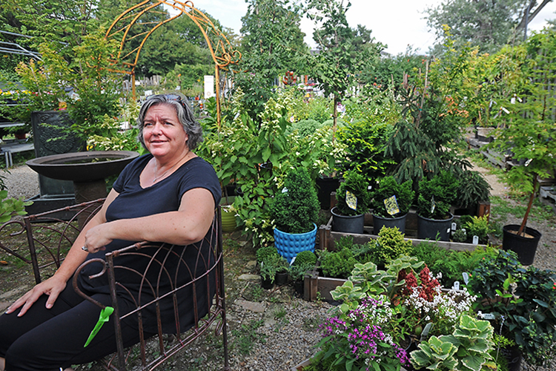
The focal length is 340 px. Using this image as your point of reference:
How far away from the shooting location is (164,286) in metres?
1.47

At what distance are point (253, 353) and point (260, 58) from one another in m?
3.20

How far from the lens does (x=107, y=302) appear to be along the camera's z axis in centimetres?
138

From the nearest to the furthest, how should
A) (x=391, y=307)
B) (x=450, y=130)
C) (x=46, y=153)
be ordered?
(x=391, y=307), (x=450, y=130), (x=46, y=153)

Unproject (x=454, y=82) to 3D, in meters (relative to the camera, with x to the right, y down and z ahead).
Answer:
(1.99, -1.16, 3.82)

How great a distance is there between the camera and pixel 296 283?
271cm

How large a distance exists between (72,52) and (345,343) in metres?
5.45

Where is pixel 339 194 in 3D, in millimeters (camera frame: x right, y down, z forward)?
(597, 89, 3266)

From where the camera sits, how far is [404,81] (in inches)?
220

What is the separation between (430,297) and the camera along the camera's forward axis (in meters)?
1.73

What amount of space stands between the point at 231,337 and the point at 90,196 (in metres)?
2.01

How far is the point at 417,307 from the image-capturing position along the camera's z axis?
168 centimetres

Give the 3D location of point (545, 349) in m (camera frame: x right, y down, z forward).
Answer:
(1.26, 0.77, 1.59)

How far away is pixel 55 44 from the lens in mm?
4539

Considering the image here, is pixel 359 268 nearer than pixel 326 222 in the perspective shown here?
Yes

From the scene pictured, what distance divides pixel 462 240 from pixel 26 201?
17.1 ft

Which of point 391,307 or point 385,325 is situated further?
point 391,307

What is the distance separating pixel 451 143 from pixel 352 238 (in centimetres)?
172

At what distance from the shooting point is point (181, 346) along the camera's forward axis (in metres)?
1.51

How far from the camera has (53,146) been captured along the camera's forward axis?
4473 mm

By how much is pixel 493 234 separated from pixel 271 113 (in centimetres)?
275

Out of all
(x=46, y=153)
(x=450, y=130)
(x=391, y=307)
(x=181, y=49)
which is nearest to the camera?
(x=391, y=307)

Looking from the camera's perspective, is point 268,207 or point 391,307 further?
point 268,207
